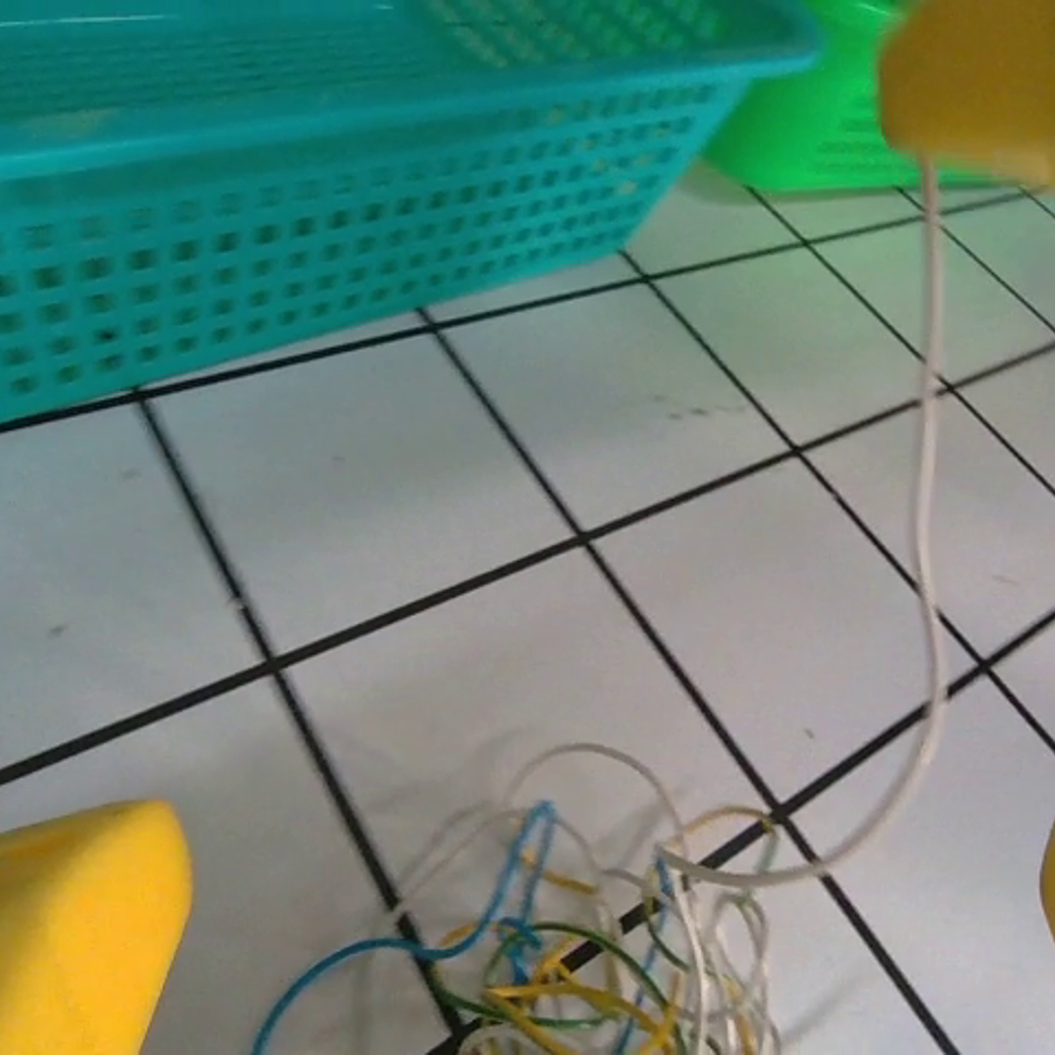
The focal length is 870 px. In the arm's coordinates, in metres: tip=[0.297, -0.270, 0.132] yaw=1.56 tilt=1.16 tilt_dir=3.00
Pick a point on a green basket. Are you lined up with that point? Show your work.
Green basket: pixel (803, 132)
Going straight down, the gripper lands at: (445, 1033)
Error right in the image ≈ 0.104 m
Error up in the image ≈ 0.329 m
Image right, in the arm's axes = (cos(yaw), sin(yaw)) = (cos(1.56), sin(1.56)) = (0.011, 1.000)
Image up, in the arm's axes = (-sin(yaw), cos(yaw)) = (-1.000, 0.011)
Move = error right · image right + error up · image up = 0.104 · (0.011, 1.000) + 0.329 · (-1.000, 0.011) = (-0.328, 0.108) m
Goal = tip + move = (0.297, -0.270) + (-0.328, 0.108) = (-0.031, -0.162) m
Distance to move = √((-0.328)² + 0.108²) = 0.345 m
Lined up (within 0.02 m)? 0.345 ≥ 0.02, so no
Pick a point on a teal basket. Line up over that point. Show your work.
Teal basket: pixel (172, 187)
Going straight down, the gripper lands at: (445, 1033)
Error right in the image ≈ -0.092 m
Error up in the image ≈ 0.150 m
Image right, in the arm's axes = (cos(yaw), sin(yaw)) = (cos(1.56), sin(1.56)) = (0.011, 1.000)
Image up, in the arm's axes = (-sin(yaw), cos(yaw)) = (-1.000, 0.011)
Move = error right · image right + error up · image up = -0.092 · (0.011, 1.000) + 0.150 · (-1.000, 0.011) = (-0.151, -0.090) m
Goal = tip + move = (0.297, -0.270) + (-0.151, -0.090) = (0.146, -0.360) m
Distance to move = √((-0.151)² + (-0.090)²) = 0.176 m
Lined up before the move (within 0.02 m)? 0.176 ≥ 0.02, so no
